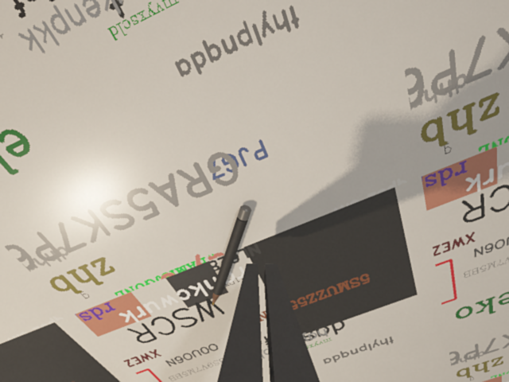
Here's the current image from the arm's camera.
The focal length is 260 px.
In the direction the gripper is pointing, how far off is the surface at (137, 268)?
2.2 cm more.
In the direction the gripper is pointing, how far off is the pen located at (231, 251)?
1.8 cm more.
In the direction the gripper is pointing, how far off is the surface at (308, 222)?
2.9 cm more.
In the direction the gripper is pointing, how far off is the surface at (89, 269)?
2.0 cm more.
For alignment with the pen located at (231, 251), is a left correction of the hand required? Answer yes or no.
yes
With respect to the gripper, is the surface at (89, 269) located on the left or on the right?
Left for the surface at (89, 269).
